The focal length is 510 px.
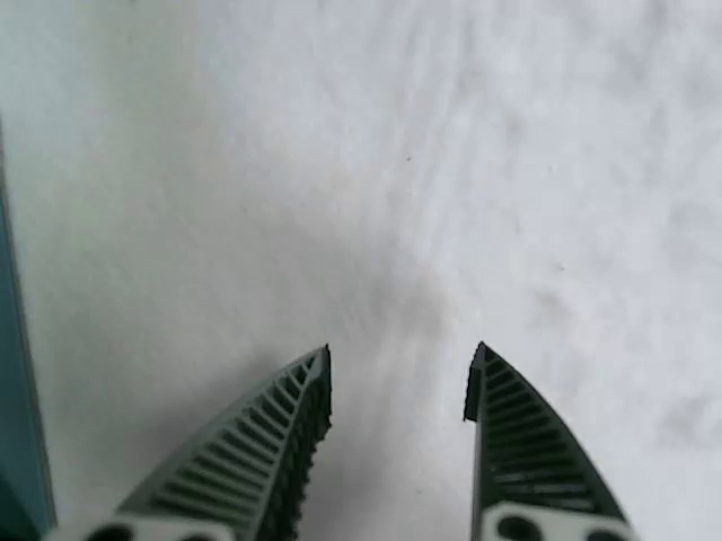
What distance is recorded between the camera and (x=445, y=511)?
0.138m

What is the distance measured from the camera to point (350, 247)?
0.421 feet

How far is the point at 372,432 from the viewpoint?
0.137 m

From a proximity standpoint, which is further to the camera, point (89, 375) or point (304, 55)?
point (89, 375)

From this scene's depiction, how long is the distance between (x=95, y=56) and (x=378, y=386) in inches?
4.31

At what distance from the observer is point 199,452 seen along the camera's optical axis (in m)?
0.092

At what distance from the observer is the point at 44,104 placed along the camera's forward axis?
13.2 cm

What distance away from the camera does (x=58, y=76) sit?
0.427ft

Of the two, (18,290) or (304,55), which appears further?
(18,290)

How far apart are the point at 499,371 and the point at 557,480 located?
0.031m

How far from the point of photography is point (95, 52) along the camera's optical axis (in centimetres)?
12.8

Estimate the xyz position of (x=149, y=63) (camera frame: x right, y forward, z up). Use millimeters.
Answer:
(-49, 126, 49)

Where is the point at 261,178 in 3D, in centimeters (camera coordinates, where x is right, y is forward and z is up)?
(-2.2, 12.8, 2.1)

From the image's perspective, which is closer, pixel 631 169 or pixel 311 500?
pixel 631 169

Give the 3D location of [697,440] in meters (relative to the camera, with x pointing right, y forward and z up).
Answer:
(0.085, 0.125, -0.043)

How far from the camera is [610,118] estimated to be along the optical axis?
11.4 centimetres

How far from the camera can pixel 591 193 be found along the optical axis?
0.387 feet

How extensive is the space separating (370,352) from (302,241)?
33 millimetres

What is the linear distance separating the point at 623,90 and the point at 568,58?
0.014m

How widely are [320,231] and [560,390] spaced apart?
0.071 m

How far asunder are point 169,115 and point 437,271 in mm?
77
